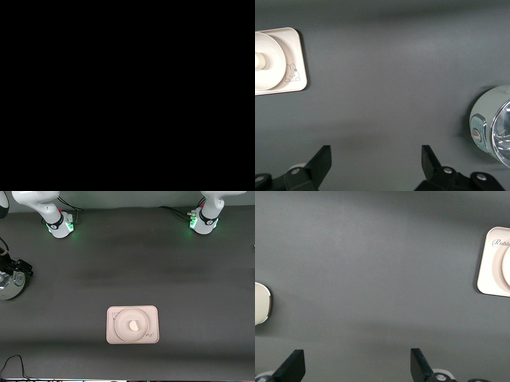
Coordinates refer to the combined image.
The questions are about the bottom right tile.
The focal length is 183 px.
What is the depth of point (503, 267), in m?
0.61
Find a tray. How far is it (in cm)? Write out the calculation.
Location: (490, 271)
Opposite edges: (496, 295), (505, 227)
Size in the image = √((505 − 496)² + (295 − 227)²) = 69 px
True size ≈ 22.5 cm
Depth = focal length × true size ÷ size in the image = 183 × 22.5 ÷ 69 = 59.7 cm
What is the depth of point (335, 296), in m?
0.60
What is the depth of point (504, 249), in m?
0.60
